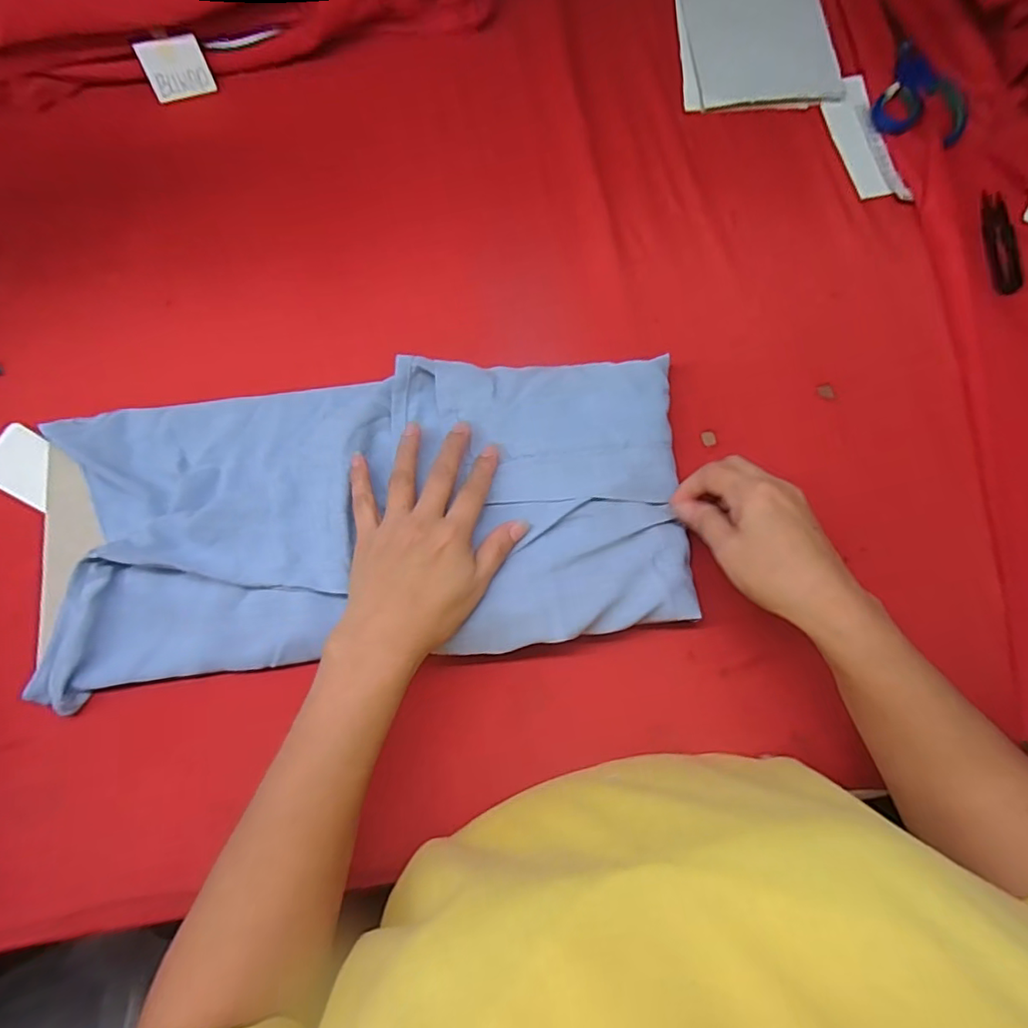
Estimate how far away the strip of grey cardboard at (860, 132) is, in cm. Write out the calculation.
Edge pixels: (850, 75), (903, 201)
Physical size ≈ 11.9 cm
Apparent size = √((903 - 850)² + (201 - 75)²) = 137 px
Focal length ≈ 560 px
Depth = focal length · physical size / apparent size = 560 · 11.9 / 137 = 48.6 cm
